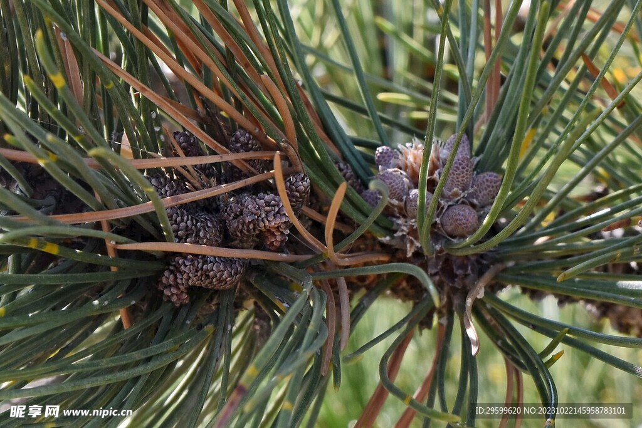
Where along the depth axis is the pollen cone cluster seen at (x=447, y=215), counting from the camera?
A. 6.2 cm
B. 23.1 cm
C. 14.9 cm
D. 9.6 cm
B
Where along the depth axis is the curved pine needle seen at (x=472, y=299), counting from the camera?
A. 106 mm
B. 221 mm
B
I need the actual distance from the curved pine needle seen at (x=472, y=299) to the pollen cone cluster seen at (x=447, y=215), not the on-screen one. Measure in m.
0.024 m
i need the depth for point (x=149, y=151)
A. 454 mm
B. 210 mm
B
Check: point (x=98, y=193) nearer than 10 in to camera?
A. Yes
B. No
A
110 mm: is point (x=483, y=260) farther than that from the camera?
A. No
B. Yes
B
